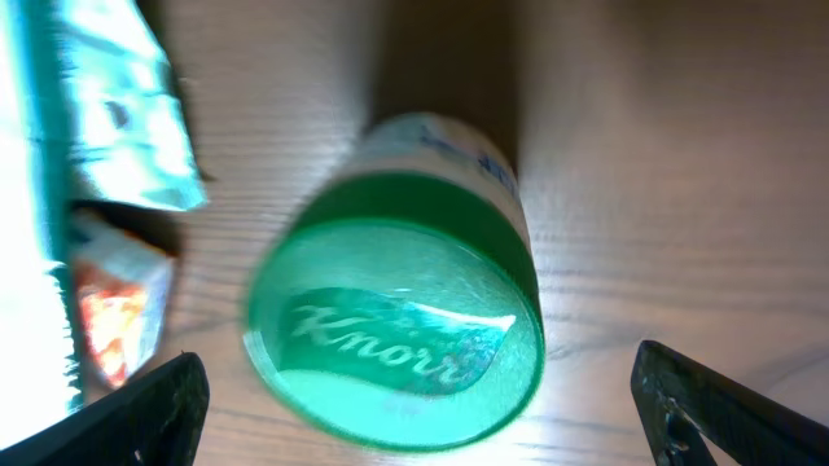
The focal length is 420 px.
**Question:** Someone wants to drag the green-lidded jar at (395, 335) to the pale green plastic packet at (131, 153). Do they drag it right or left in the picture?
**Answer:** Left.

**Question:** To bring the pale green plastic packet over to the green-lidded jar, does the robot need to move it down or up in the image?
**Answer:** Down.

**Question:** To be at the green-lidded jar, must the pale green plastic packet go farther from the camera or closer to it?
**Answer:** Closer.

